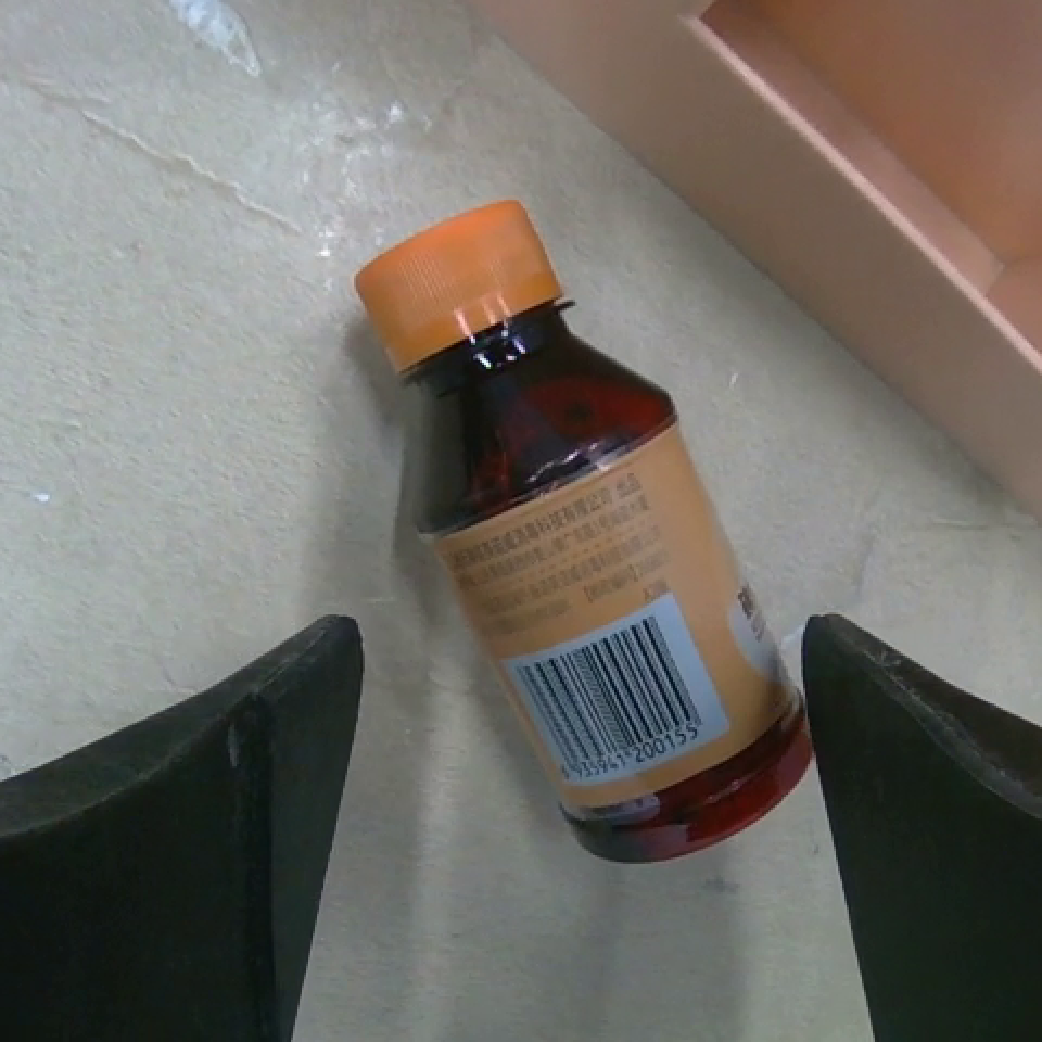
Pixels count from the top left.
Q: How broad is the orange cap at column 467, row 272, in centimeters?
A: 1.6 cm
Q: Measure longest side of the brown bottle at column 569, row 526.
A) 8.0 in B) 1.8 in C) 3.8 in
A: C) 3.8 in
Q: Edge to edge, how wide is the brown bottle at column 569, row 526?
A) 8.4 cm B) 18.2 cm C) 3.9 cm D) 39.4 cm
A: C) 3.9 cm
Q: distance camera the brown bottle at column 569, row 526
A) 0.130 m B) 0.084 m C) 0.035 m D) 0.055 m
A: A) 0.130 m
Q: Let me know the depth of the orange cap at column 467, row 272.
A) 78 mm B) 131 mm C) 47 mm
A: B) 131 mm
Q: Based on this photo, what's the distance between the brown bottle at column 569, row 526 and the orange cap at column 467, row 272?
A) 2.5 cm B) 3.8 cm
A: B) 3.8 cm
